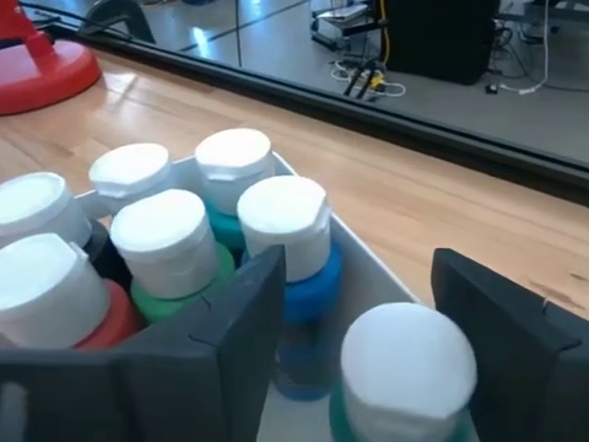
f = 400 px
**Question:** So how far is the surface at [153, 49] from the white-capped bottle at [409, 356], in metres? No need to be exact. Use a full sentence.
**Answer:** The distance of the surface at [153, 49] from the white-capped bottle at [409, 356] is about 0.52 m.

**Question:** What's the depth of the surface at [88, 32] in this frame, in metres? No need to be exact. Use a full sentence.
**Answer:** The distance between the lens and the surface at [88, 32] is 0.55 m.

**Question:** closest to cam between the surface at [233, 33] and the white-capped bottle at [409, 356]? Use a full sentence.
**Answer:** Measured from the camera, the closer of the surface at [233, 33] and the white-capped bottle at [409, 356] is the white-capped bottle at [409, 356].

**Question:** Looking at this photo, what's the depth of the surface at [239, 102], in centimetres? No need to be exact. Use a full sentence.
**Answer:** From the lens, the surface at [239, 102] is about 40 cm away.

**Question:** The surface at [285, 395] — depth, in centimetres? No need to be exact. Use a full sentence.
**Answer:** The distance between the lens and the surface at [285, 395] is 17 cm.

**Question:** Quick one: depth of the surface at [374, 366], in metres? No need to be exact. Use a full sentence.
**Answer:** The distance from the camera to the surface at [374, 366] is 0.07 m.

